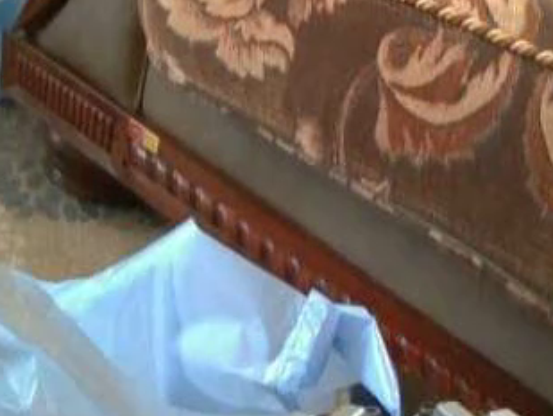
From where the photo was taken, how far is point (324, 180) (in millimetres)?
718

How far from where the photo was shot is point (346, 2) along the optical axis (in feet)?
1.94

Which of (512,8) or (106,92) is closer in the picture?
(512,8)

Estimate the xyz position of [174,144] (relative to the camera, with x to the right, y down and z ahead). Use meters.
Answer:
(-0.139, -0.067, 0.839)

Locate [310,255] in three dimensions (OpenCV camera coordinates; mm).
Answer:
(46, 46, 747)

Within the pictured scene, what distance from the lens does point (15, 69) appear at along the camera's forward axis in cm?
95.8

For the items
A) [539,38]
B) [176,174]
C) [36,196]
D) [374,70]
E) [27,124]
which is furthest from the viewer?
[27,124]

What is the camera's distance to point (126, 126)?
872 millimetres

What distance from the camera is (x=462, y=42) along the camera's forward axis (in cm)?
53.8

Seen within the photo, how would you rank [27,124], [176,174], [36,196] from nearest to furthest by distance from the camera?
[176,174], [36,196], [27,124]

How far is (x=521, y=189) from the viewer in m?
0.52

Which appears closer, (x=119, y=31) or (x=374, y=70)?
(x=374, y=70)

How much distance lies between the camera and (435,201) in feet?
1.83

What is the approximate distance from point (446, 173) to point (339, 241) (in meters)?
0.21

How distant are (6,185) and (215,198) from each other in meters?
0.38

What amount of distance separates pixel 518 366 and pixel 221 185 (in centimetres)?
41.9

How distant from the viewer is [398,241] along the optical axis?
2.239 feet

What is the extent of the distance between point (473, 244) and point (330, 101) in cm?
18.4

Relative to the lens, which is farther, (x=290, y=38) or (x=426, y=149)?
(x=290, y=38)

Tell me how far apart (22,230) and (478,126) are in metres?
0.67

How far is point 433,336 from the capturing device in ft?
2.22

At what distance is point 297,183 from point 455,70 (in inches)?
10.18

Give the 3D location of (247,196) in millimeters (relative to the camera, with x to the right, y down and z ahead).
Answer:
(-35, -12, 792)
